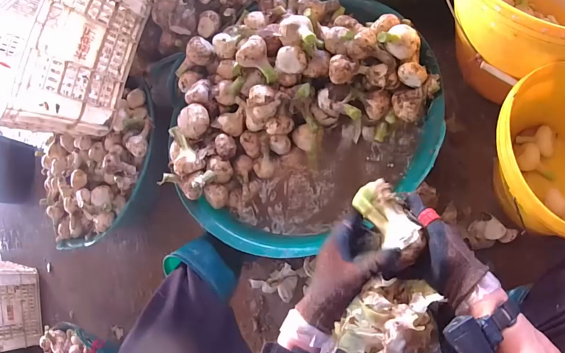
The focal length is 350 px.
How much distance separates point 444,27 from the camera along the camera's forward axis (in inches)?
24.15

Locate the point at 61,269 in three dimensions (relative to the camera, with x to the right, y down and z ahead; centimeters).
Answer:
(-92.6, 32.9, 120.0)

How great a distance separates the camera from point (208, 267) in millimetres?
588

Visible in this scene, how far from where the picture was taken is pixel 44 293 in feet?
4.11

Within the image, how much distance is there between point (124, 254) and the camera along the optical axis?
99.6 centimetres

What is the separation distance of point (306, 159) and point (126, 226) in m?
0.67

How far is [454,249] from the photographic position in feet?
1.12

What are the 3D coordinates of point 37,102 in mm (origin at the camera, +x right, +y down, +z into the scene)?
(-471, -163, 543)

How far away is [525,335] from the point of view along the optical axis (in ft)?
0.90

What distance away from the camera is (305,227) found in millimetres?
643

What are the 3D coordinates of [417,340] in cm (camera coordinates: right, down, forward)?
(22.8, 27.5, 51.6)

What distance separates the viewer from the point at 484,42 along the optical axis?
1.533 ft

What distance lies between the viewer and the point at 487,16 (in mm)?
383
